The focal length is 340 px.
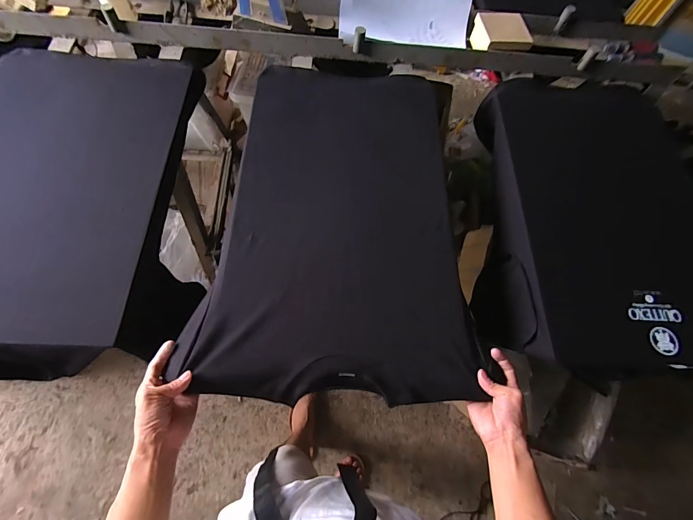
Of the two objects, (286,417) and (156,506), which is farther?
(286,417)

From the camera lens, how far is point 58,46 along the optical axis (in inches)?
31.96

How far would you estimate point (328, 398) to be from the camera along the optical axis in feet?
4.36

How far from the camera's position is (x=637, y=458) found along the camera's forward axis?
131.6cm

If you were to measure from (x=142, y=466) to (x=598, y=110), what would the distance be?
56.49 inches

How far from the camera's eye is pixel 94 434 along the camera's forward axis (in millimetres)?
1210

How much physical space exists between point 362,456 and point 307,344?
956mm

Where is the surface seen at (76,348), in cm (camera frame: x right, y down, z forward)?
(-42.9, 14.0, 53.8)

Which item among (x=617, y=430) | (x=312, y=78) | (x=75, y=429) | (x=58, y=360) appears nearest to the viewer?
(x=58, y=360)

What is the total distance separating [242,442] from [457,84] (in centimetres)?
222.4

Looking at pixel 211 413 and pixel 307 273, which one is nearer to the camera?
pixel 307 273

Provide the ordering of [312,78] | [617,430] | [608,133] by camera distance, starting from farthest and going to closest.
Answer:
[617,430] > [608,133] > [312,78]

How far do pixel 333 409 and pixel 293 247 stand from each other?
93.7cm

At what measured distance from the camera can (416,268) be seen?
60.7cm

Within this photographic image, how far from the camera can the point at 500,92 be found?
31.11 inches

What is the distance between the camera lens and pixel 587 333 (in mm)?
1171

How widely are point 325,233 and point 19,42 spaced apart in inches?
40.53

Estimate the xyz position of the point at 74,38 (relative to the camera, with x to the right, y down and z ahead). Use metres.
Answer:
(-0.656, -0.536, 0.818)

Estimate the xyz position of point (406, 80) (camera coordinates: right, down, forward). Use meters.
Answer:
(0.148, -0.439, 0.830)

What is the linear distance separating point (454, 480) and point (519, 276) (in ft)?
3.23

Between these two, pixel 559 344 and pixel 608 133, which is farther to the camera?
pixel 559 344

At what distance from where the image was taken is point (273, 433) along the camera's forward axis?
1.27 metres

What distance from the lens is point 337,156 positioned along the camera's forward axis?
0.70 m
